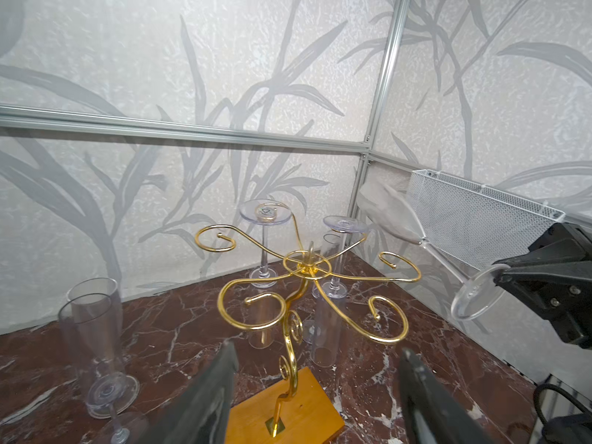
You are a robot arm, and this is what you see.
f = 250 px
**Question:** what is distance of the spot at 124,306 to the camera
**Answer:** Estimated at 0.625 meters.

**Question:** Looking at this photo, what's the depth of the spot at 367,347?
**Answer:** Roughly 0.600 meters.

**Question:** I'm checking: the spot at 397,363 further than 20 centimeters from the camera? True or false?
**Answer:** True

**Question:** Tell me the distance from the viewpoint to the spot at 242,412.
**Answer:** The camera is 0.430 meters from the spot at 242,412.

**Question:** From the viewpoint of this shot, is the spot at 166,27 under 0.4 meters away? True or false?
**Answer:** False

